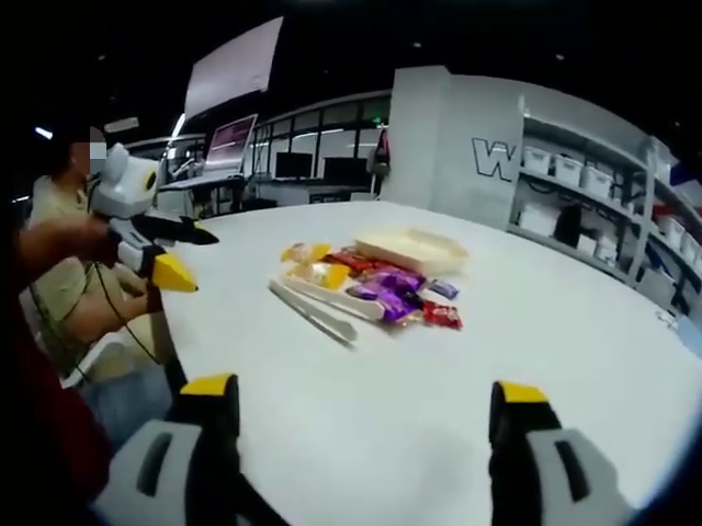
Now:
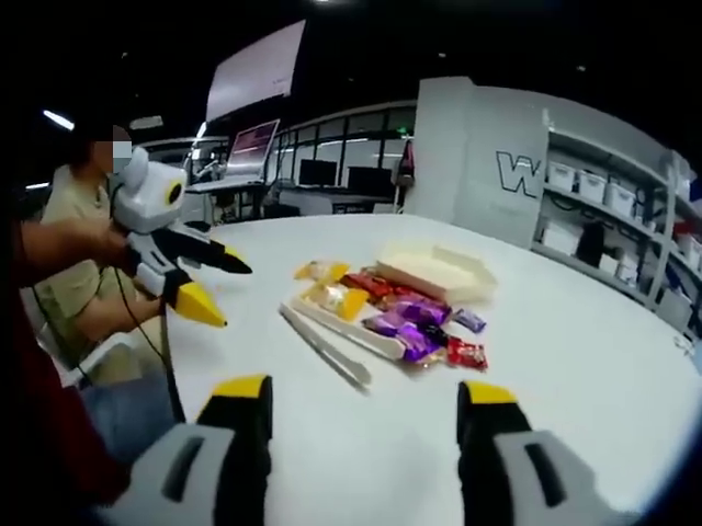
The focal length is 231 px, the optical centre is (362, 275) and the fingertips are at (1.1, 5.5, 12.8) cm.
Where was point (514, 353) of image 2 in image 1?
[488, 316]
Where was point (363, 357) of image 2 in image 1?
[347, 319]
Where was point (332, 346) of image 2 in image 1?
[320, 311]
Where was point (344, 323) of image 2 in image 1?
[329, 292]
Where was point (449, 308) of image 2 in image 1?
[424, 278]
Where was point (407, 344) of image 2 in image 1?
[386, 306]
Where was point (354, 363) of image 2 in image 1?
[341, 322]
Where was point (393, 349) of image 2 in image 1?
[374, 311]
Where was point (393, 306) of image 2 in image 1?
[372, 277]
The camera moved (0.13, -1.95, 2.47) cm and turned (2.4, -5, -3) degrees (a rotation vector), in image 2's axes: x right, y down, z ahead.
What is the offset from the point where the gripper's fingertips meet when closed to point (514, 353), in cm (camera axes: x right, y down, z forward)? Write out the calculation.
In image 1: (488, 316)
Lens distortion: too large to triangulate
Depth by eye ≈ 20.6 cm
Right of the camera ≈ 17.1 cm
Down from the camera ≈ 8.8 cm
From the fingertips = (right, down, depth) − fingertips = (17.1, 8.8, 20.6) − (1.1, 5.5, 12.8) = (16.0, 3.3, 7.8) cm
Between the fingers? no
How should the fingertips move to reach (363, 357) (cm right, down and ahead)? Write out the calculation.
In image 1: (347, 319)
Lens distortion: too large to triangulate
Depth by eye ≈ 19.3 cm
Right of the camera ≈ 0.1 cm
Down from the camera ≈ 7.2 cm
From the fingertips = (right, down, depth) − fingertips = (0.1, 7.2, 19.3) − (1.1, 5.5, 12.8) = (-1.0, 1.7, 6.5) cm
Between the fingers? no
